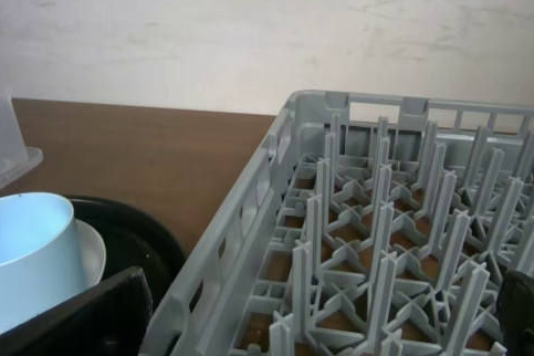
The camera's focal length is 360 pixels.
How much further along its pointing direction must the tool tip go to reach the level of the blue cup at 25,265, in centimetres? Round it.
9 centimetres
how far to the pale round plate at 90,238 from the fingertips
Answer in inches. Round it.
12 inches
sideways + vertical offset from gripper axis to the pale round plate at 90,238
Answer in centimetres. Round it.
left: 20 centimetres / down: 12 centimetres
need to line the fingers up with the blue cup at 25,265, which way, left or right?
left
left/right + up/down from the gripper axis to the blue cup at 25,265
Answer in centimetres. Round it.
left: 17 centimetres / down: 7 centimetres
